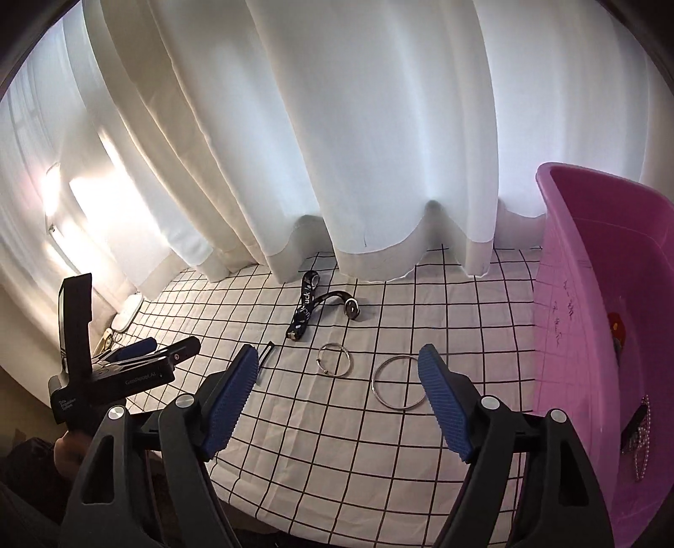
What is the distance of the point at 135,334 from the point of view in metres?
0.54

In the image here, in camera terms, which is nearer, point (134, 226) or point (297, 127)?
point (297, 127)

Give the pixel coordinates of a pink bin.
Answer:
(569, 337)

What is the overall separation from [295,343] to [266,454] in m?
0.17

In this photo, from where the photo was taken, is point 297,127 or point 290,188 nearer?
point 297,127

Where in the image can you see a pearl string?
[643, 443]

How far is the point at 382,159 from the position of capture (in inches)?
10.36

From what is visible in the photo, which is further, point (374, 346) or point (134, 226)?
point (134, 226)

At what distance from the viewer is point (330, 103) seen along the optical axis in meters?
0.21

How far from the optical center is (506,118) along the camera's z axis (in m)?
0.22

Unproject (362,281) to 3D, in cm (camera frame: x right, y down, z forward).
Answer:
(3.8, -0.9, 41.5)

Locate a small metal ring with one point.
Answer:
(350,361)

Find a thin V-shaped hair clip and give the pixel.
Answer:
(264, 357)

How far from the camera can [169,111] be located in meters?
0.27

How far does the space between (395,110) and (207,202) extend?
13.67 inches

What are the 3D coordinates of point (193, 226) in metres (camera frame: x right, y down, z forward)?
(-0.289, -0.123, 0.452)

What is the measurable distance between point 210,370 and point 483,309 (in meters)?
0.43

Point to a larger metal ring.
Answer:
(373, 385)

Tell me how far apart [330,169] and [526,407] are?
1.151 ft

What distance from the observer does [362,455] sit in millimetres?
244

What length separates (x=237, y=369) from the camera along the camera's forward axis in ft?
0.29

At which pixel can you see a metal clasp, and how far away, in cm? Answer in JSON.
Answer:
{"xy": [352, 307], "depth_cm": 37.2}

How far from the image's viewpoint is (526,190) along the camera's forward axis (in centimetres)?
27.8
